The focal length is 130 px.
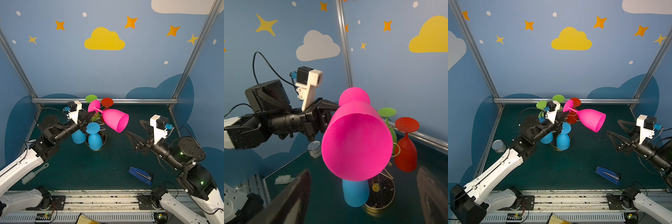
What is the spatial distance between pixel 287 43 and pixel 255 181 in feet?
2.34

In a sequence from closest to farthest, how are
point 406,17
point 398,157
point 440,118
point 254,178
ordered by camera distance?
1. point 398,157
2. point 406,17
3. point 440,118
4. point 254,178

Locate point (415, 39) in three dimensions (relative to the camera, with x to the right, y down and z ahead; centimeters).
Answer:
(37.0, -31.6, 50.6)

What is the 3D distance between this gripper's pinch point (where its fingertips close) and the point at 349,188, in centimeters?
32.1

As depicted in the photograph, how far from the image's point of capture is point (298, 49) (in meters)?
0.77

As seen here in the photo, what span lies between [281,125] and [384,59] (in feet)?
2.05

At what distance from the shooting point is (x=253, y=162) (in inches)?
32.24

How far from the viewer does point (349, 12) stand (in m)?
0.77

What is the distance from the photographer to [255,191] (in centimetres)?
73.9

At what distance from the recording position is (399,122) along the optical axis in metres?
0.40

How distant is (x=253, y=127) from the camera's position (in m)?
0.34

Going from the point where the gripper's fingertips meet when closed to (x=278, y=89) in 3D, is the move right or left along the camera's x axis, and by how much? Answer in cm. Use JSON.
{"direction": "left", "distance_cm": 14.3}

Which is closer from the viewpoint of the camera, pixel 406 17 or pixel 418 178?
pixel 418 178

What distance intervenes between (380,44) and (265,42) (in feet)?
1.97

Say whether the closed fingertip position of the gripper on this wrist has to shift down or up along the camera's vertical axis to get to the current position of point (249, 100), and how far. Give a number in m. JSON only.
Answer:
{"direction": "up", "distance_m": 0.069}

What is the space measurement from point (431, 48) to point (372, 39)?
0.34 meters

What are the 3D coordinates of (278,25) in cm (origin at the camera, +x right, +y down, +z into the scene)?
(-29.0, -42.0, 69.3)

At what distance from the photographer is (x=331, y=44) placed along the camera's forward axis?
0.87 meters

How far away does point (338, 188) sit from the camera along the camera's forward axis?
612mm

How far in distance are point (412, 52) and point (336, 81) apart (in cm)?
55.6

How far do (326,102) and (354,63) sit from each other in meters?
0.68

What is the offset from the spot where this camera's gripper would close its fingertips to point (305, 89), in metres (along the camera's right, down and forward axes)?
(-0.082, -0.091, 0.196)

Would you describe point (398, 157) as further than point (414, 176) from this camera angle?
No

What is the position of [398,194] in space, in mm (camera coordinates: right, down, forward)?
(261, 319, 505)

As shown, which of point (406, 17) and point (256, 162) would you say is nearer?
point (406, 17)

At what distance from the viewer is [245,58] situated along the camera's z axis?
671 mm

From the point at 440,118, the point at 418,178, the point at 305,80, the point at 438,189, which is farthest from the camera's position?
the point at 440,118
